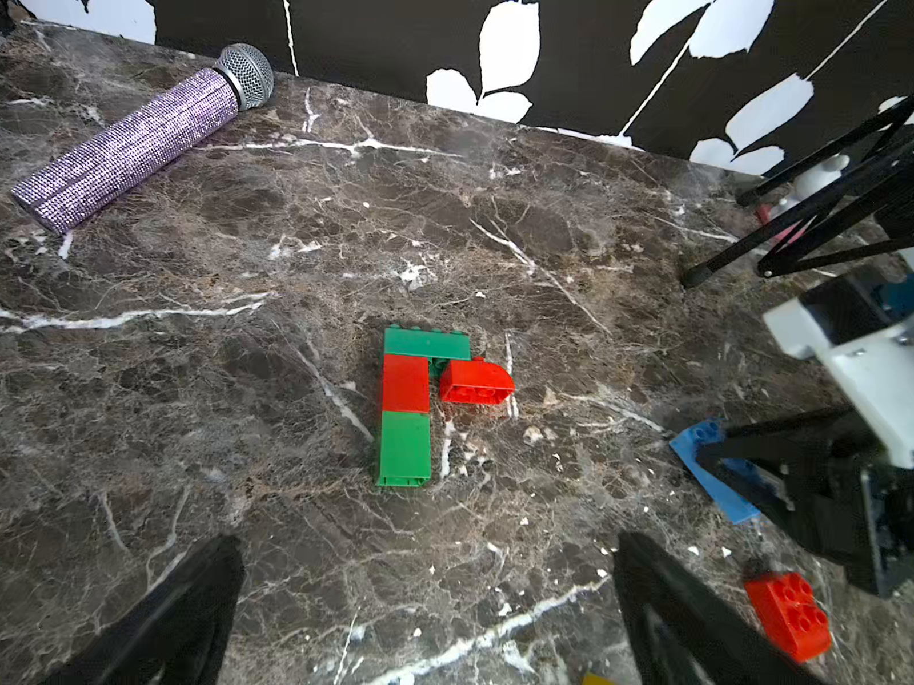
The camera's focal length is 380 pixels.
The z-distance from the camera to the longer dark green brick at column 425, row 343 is eleven inches.
